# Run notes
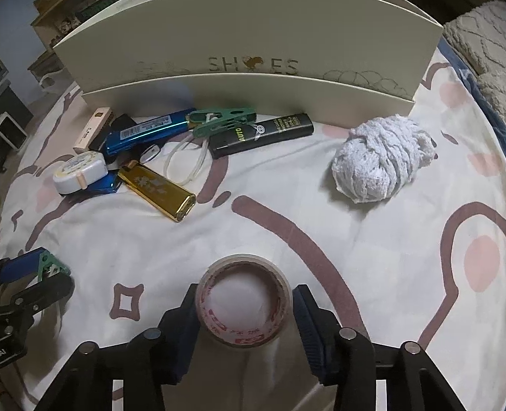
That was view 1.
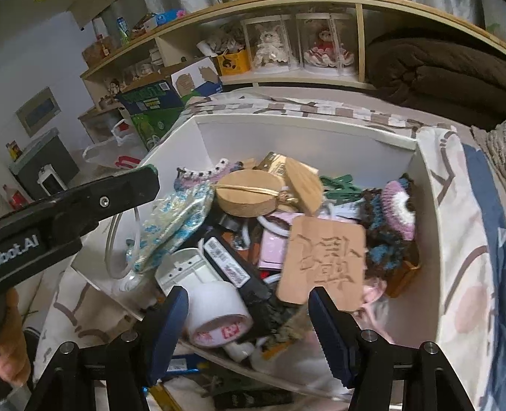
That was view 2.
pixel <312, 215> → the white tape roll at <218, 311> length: 12.5 cm.
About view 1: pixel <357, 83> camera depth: 13.2 cm.
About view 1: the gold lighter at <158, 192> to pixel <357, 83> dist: 15.9 cm.
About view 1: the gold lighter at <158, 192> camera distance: 15.3 cm.
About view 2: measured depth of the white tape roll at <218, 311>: 12.6 cm.
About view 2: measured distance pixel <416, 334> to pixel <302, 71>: 76.3 cm.
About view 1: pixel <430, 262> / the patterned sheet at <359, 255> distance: 5.6 cm.
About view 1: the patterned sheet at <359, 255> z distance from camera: 12.8 cm.
